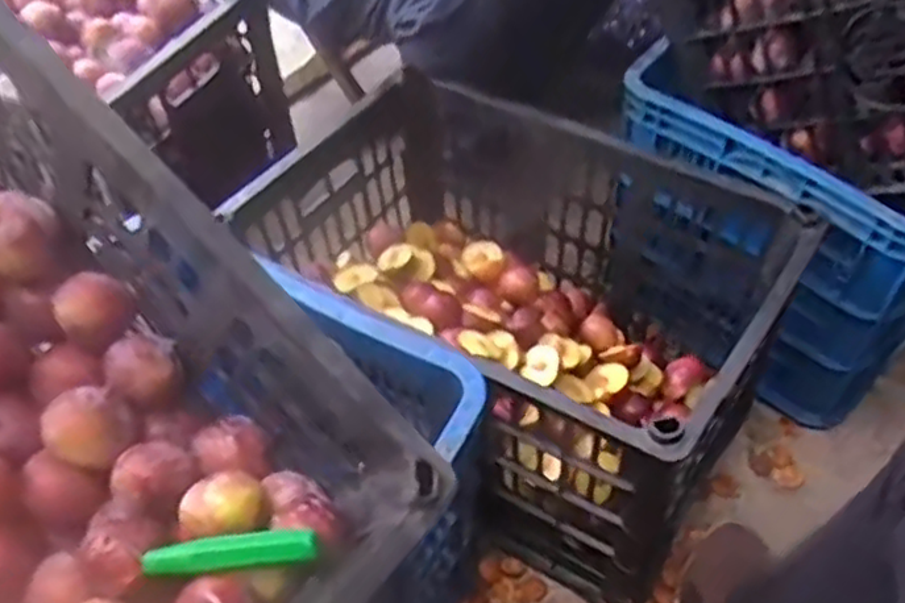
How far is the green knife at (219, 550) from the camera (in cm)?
50.2
